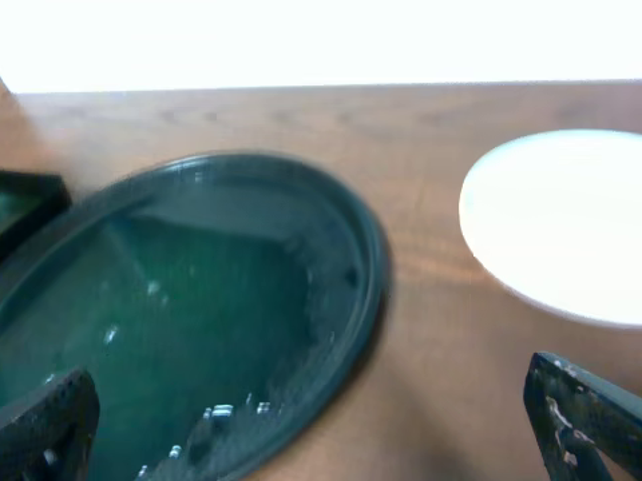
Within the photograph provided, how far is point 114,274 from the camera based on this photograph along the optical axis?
38.6 cm

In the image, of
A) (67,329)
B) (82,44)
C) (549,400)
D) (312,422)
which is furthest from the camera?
(82,44)

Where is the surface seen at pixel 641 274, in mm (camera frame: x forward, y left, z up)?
(295, -211, -22)

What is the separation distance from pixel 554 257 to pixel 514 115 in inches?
8.63

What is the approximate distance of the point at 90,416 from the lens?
91 mm

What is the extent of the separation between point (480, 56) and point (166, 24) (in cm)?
45.5

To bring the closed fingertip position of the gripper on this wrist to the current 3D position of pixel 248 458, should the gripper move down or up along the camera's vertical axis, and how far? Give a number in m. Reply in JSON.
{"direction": "down", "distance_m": 0.088}

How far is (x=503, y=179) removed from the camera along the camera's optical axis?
1.238 ft

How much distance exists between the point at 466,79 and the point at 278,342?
0.428m

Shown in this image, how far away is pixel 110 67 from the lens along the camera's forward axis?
0.742 m

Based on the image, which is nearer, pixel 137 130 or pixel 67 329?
pixel 67 329

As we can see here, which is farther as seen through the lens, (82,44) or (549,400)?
(82,44)

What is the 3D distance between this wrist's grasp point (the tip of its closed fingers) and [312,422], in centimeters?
17.9

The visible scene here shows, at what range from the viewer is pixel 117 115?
2.237 ft

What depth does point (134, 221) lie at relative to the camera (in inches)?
17.49

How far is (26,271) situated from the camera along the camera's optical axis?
396 millimetres

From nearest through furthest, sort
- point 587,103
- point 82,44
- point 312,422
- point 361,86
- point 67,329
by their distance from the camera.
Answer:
point 312,422 → point 67,329 → point 587,103 → point 361,86 → point 82,44

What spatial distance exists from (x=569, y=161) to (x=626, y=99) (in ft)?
0.501

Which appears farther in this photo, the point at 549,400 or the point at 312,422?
the point at 312,422

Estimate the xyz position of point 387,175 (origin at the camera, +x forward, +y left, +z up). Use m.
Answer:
(0.434, -0.065, 0.064)

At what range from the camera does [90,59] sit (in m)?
0.747

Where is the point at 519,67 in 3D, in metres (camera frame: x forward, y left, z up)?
(0.524, -0.235, 0.206)

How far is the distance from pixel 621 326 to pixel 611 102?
0.298 m

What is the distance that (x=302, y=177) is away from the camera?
434 mm

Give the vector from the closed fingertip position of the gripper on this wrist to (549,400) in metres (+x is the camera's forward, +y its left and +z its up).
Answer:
(-0.005, -0.051, 0.002)

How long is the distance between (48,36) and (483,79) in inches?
28.88

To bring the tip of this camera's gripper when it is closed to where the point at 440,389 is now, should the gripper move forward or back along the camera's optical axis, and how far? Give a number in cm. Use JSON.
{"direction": "forward", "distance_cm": 16.7}
